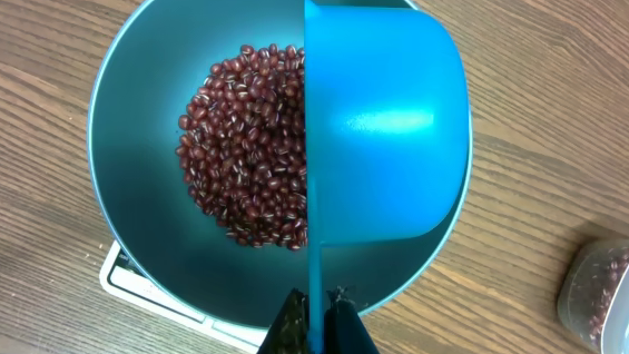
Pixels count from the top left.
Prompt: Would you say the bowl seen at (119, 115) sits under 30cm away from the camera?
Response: Yes.

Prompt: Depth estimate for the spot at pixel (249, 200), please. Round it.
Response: 20cm.

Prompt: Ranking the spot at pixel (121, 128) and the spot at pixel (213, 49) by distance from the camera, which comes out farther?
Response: The spot at pixel (213, 49).

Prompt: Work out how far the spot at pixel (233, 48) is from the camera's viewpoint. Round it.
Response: 21cm.

